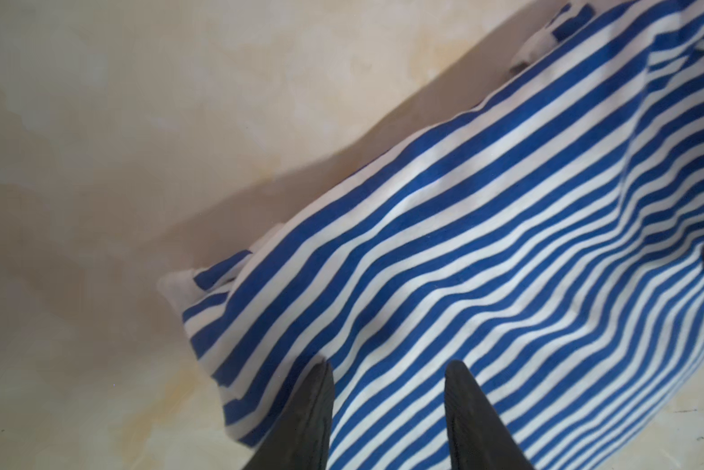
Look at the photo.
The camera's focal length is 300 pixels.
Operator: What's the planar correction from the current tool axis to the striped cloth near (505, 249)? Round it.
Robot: Right 4 centimeters / up 3 centimeters.
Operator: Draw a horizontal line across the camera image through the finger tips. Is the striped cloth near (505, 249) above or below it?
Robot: Above.
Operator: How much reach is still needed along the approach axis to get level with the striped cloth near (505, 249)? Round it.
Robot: Approximately 3 centimeters.
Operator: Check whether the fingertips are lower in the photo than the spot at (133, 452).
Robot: No.
